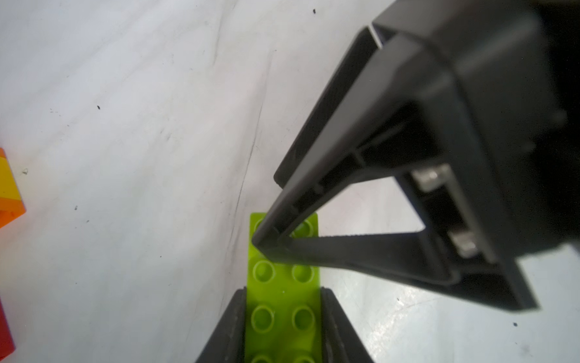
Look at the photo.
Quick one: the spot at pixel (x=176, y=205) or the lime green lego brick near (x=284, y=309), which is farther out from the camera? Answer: The spot at pixel (x=176, y=205)
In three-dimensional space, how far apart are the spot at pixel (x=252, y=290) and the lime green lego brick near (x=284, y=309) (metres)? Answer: 0.014 m
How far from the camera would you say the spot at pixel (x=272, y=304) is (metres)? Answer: 0.084 m
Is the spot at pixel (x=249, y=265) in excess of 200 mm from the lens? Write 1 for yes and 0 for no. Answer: 0
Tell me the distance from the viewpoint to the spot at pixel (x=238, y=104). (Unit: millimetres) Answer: 178 mm
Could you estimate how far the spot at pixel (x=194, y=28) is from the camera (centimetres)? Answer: 19.6 cm
